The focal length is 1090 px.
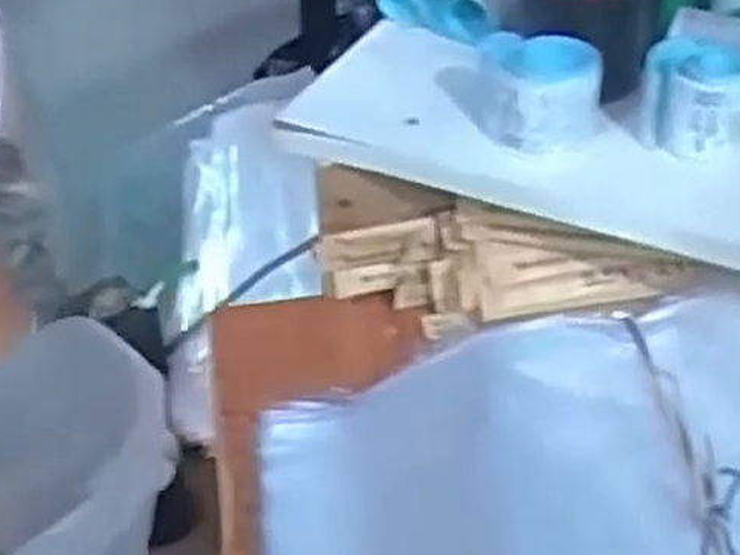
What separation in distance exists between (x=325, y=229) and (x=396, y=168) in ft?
0.239

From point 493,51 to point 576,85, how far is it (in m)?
0.065

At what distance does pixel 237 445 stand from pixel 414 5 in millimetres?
323

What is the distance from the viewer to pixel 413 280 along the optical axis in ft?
2.292

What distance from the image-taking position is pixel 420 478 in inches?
22.76

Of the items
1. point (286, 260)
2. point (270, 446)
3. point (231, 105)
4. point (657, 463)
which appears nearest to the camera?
point (657, 463)

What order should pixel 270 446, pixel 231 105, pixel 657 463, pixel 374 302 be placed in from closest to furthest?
1. pixel 657 463
2. pixel 270 446
3. pixel 374 302
4. pixel 231 105

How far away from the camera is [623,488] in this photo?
21.39 inches

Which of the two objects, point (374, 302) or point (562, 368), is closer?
point (562, 368)

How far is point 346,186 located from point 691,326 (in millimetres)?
221

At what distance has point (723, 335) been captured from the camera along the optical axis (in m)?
0.598

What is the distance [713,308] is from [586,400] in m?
0.093

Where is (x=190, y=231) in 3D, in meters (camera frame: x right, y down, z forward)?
(-0.195, -0.051, 1.210)

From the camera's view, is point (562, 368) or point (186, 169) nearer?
point (562, 368)

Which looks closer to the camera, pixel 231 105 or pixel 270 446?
pixel 270 446

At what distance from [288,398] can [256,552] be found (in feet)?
0.310

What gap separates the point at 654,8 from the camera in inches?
26.16

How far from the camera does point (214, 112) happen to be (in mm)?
1226

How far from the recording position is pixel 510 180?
626mm

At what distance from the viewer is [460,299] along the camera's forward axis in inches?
26.41

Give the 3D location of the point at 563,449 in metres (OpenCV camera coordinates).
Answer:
(0.101, 0.089, 0.563)

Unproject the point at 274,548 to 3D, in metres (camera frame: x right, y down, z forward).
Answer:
(-0.049, 0.140, 0.579)

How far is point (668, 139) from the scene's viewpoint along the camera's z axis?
2.010 ft
